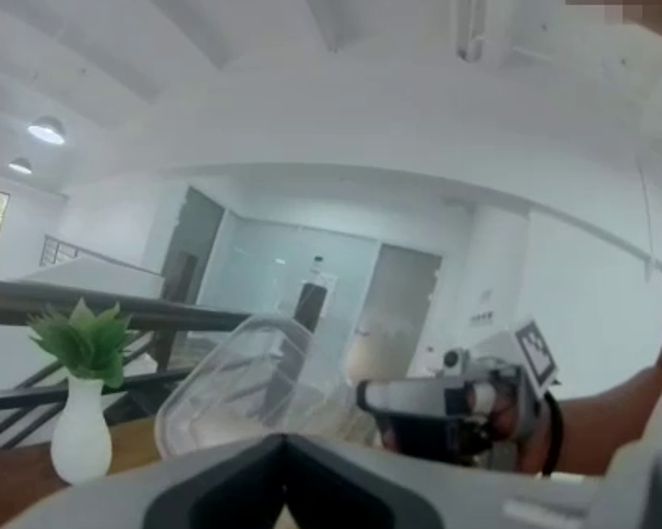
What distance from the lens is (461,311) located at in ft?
9.19

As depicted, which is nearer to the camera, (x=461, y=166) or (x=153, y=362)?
(x=461, y=166)

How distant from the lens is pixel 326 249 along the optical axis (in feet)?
13.07

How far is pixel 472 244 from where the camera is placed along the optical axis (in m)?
3.30

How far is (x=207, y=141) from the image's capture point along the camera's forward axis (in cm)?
238.5

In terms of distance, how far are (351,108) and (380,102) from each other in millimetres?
241

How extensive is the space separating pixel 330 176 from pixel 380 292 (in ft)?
6.92

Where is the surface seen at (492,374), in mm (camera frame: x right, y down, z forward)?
(140, 84, 185)

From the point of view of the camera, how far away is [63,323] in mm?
197

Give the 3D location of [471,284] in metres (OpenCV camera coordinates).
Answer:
(1.612, 0.178, 2.783)

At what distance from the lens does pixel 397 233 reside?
3765mm

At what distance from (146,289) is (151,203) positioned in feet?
5.07

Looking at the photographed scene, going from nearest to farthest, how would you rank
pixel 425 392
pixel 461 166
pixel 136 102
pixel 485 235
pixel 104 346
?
1. pixel 425 392
2. pixel 104 346
3. pixel 461 166
4. pixel 485 235
5. pixel 136 102

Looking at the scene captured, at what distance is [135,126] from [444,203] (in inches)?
194.45

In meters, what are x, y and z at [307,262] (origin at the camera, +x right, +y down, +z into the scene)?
(-0.372, -0.032, 3.990)

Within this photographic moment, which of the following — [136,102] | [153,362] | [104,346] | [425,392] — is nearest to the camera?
[425,392]

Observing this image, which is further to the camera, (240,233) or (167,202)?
(240,233)

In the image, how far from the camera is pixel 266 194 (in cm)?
441.8

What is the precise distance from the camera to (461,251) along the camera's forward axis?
3500 mm

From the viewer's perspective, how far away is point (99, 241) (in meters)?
3.00

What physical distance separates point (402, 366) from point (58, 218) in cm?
777.5

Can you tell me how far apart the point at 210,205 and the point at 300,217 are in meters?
1.50

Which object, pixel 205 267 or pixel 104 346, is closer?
pixel 104 346
